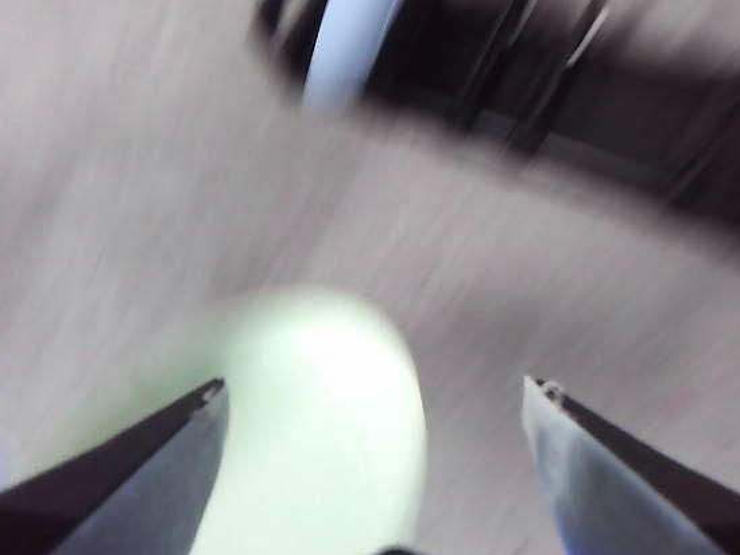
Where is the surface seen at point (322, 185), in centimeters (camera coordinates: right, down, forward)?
(-3.7, -7.3, 48.1)

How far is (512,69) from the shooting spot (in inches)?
17.72

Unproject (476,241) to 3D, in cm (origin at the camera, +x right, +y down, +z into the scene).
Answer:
(7.7, -2.6, 43.8)

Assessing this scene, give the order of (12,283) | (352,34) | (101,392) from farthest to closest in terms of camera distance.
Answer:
(12,283)
(101,392)
(352,34)

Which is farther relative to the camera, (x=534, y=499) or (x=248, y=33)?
(x=248, y=33)

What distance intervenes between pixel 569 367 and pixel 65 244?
41.8 cm

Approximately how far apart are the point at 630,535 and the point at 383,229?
14.78 inches

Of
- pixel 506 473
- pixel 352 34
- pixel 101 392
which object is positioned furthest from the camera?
pixel 101 392

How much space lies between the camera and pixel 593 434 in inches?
4.10

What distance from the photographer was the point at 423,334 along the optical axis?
429mm

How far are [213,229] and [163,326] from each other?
0.086 metres

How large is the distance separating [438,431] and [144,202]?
1.011 feet

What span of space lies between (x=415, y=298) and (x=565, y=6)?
0.818 feet

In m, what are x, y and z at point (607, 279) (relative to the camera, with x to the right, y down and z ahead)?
(0.160, 0.001, 0.407)

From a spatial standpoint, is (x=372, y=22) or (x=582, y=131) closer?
(x=372, y=22)

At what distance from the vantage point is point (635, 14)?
45.2 cm

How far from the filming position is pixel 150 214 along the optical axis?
0.512m

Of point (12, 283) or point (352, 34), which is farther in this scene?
point (12, 283)

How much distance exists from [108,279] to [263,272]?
13.5 cm

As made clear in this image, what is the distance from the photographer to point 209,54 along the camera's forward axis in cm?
54.4

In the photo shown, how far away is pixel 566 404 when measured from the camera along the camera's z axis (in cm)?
11.8

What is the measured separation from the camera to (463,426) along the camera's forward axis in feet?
1.326

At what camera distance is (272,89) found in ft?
1.696
